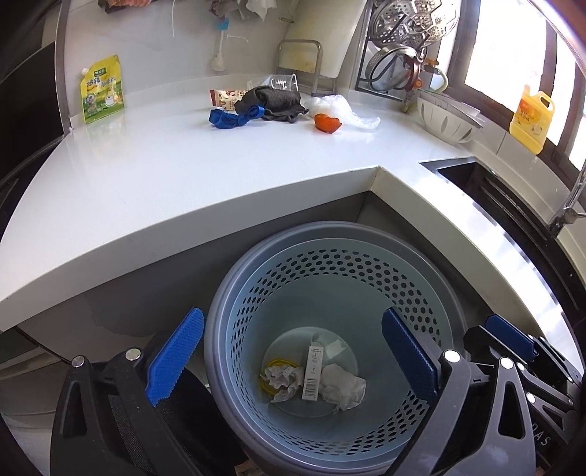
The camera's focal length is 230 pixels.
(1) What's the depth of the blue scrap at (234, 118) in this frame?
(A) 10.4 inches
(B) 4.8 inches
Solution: (A)
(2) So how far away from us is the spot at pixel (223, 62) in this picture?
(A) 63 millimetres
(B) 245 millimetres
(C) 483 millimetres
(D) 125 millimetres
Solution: (C)
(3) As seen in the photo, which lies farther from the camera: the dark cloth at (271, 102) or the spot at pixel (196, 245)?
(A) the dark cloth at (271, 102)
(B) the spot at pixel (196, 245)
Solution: (A)
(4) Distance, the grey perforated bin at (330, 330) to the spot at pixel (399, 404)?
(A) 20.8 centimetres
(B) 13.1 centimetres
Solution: (A)
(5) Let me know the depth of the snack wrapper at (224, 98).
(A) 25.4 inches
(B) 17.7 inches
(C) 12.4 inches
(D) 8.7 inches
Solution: (C)
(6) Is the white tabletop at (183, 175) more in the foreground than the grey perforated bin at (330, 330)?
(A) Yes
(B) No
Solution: (A)
